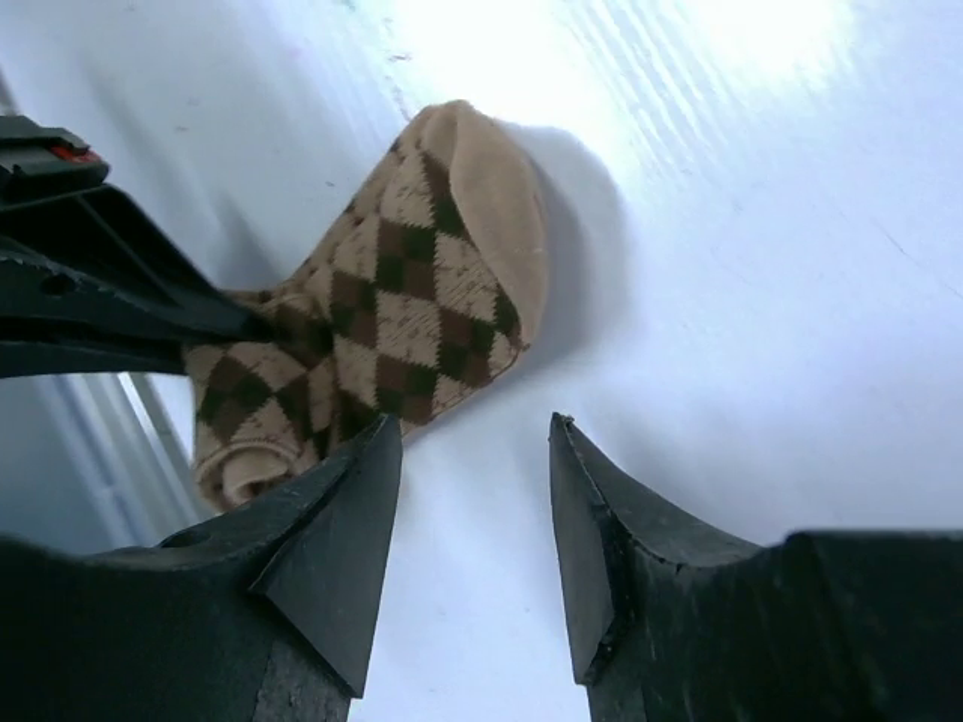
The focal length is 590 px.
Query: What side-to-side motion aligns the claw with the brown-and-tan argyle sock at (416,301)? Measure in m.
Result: left 0.02 m
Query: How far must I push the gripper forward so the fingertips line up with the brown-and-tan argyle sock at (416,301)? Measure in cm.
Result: 6 cm
